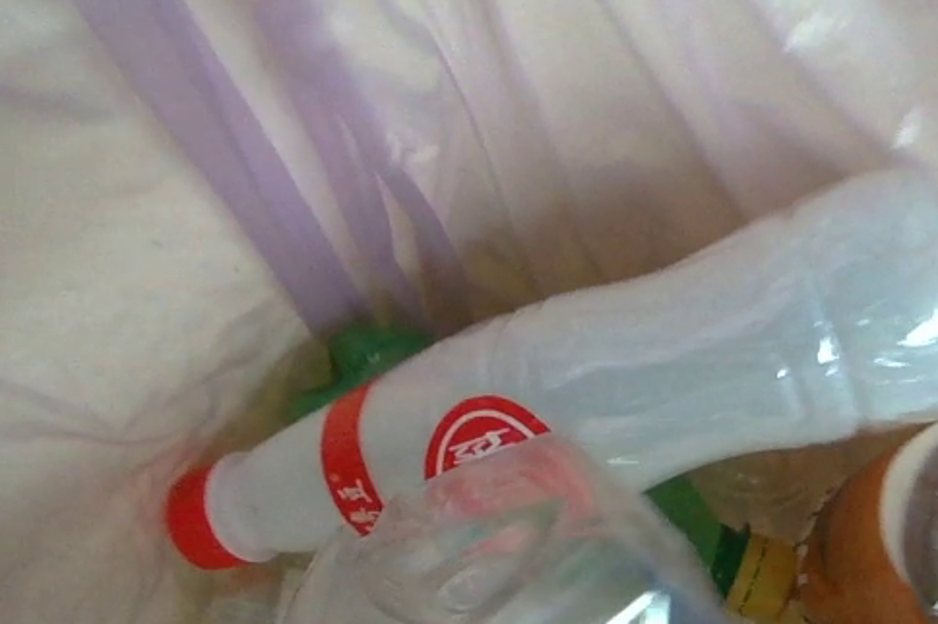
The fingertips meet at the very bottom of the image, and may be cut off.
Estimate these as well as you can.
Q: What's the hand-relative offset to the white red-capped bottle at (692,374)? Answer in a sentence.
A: For the jaws to reach the white red-capped bottle, they need to travel 0.020 m right, 0.002 m up and 0.062 m forward.
